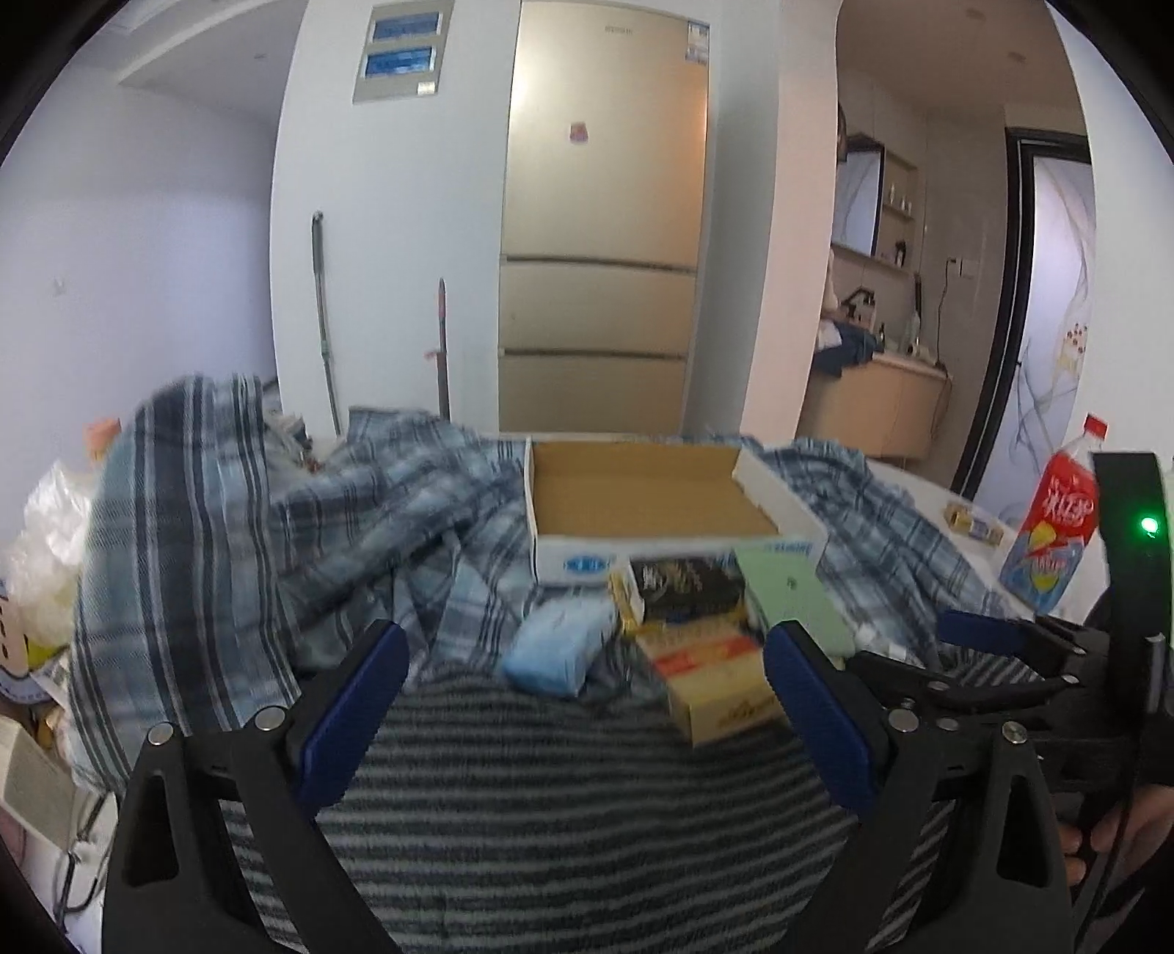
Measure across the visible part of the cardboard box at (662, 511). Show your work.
Actual size ≈ 25.4 cm
Endpoints: (528, 513), (810, 510)
Size in pixels = sqrt((810 - 528)^2 + (513 - 510)^2) = 282 px
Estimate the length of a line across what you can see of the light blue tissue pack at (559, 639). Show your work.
Actual size ≈ 4.5 cm
Endpoints: (525, 619), (594, 660)
Size in pixels = sqrt((594 - 525)^2 + (660 - 619)^2) = 80 px
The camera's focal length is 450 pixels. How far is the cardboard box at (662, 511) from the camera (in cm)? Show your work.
Depth = focal length * actual size / size in pixels = 450 * 25.4 / 282 = 40.5 cm
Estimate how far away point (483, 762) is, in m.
0.155
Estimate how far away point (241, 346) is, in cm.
248.2
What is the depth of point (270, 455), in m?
0.363
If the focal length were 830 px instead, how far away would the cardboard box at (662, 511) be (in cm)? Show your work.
Depth = focal length * actual size / size in pixels = 830 * 25.4 / 282 = 74.8 cm
